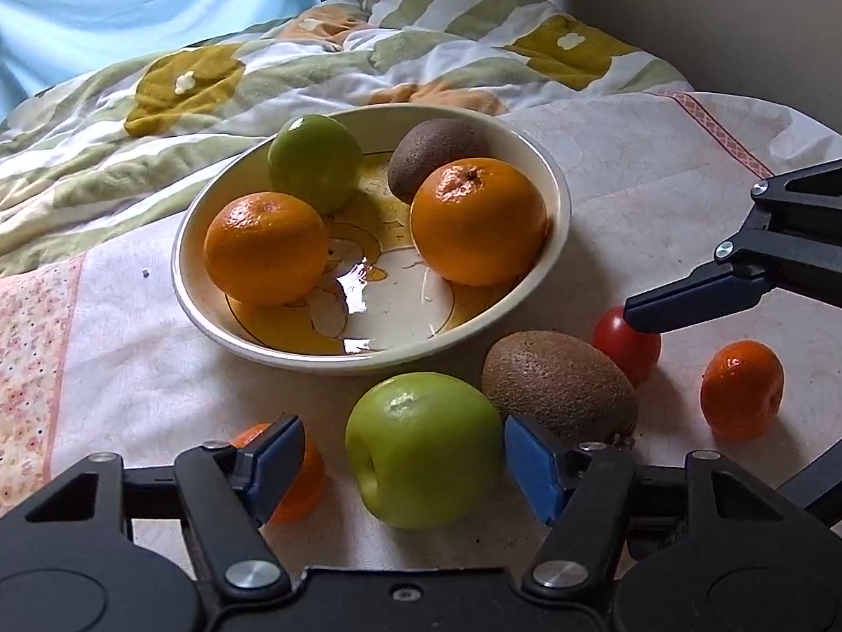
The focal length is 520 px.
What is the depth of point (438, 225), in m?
0.22
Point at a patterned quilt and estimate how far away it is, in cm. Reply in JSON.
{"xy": [109, 151], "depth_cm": 78.9}
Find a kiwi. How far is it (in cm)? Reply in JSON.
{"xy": [440, 142], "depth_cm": 26.2}
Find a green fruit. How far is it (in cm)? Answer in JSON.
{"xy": [424, 438], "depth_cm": 15.0}
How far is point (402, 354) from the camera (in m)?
0.19
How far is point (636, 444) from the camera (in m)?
0.19
